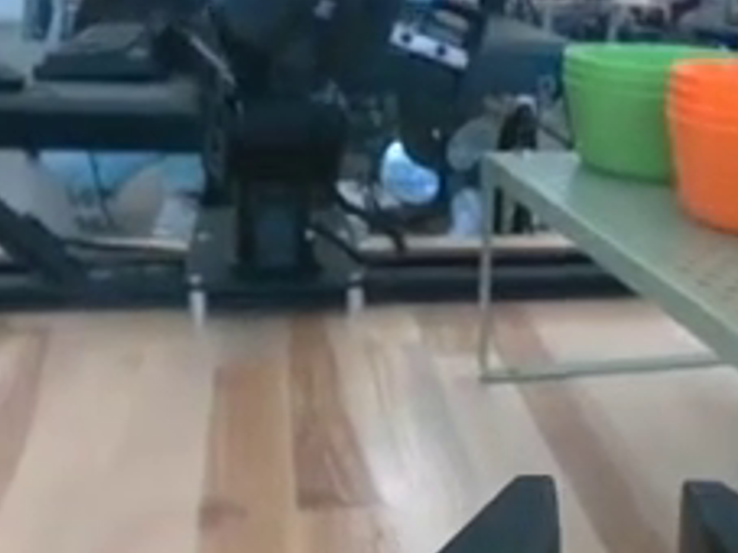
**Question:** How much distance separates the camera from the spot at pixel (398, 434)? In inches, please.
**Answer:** 22.3 inches.

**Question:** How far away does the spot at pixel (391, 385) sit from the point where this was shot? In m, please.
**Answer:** It's 0.629 meters away.

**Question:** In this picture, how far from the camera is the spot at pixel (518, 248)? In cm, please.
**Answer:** The camera is 82.3 centimeters from the spot at pixel (518, 248).

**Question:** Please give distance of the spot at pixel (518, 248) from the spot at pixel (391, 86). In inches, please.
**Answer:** Best guess: 9.8 inches.

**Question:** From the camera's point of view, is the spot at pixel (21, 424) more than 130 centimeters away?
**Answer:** No

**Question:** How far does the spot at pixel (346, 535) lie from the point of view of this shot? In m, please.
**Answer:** The spot at pixel (346, 535) sits about 0.469 meters away.

